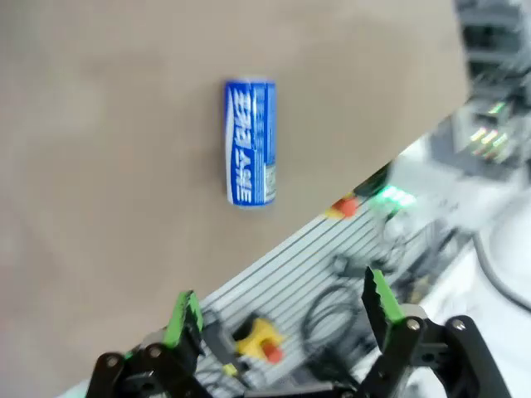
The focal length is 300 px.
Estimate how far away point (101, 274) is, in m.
0.295
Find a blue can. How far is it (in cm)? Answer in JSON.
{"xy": [250, 97], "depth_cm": 26.9}
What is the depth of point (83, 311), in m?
0.294
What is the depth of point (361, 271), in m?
0.684
